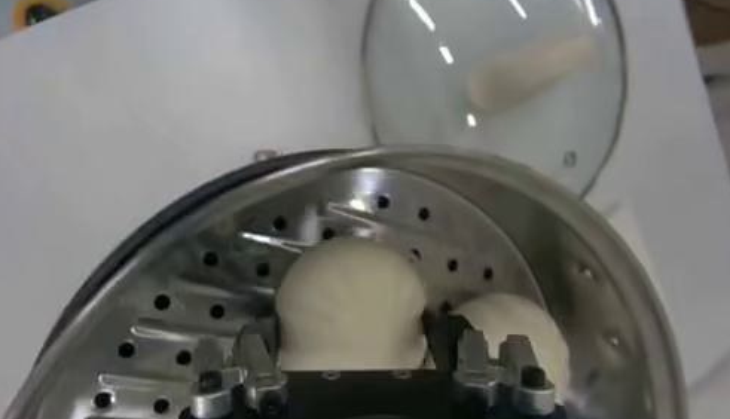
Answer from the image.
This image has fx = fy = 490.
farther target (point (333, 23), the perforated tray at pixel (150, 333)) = point (333, 23)
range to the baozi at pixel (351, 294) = 230 mm
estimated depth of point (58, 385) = 192 mm
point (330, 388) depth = 154 mm
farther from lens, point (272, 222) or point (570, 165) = point (570, 165)
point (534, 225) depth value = 248 mm
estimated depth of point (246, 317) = 241 mm
